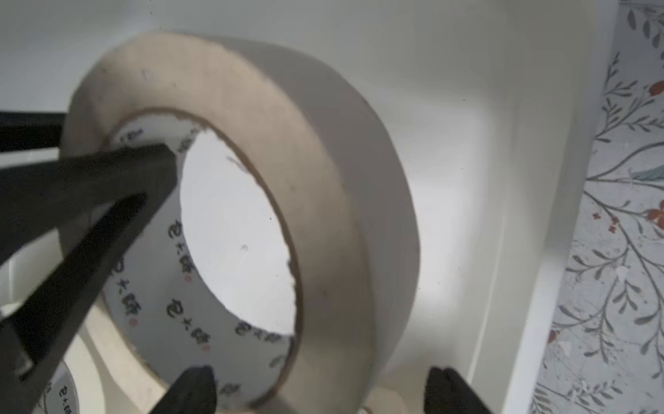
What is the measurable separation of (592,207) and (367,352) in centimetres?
21.0

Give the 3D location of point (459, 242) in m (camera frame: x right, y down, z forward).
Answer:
(0.081, 0.020, 0.253)

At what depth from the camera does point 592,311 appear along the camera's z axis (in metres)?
0.243

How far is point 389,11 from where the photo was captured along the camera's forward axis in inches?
9.89

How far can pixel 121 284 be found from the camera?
0.132 meters

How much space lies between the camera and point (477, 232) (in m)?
0.251

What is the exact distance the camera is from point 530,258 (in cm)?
17.7

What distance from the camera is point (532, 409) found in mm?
254

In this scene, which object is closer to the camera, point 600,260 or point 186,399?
point 186,399

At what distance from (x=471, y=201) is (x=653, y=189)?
0.332 feet

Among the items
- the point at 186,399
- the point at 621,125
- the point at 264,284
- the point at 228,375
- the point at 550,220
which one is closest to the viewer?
the point at 186,399

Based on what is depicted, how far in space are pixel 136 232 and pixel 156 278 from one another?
0.076ft

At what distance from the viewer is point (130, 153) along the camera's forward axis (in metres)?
0.114

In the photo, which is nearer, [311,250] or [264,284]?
[311,250]

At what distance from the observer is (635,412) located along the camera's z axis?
242 millimetres

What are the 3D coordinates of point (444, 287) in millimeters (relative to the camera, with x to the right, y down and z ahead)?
(72, 47, 258)
